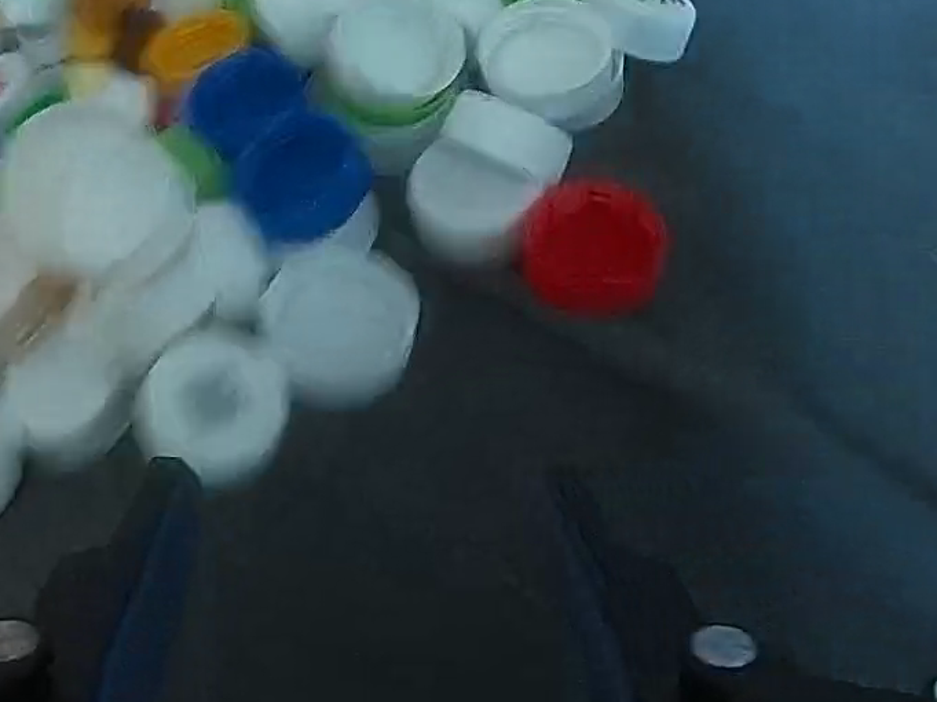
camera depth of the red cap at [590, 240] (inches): 6.9
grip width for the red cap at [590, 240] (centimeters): 3.2
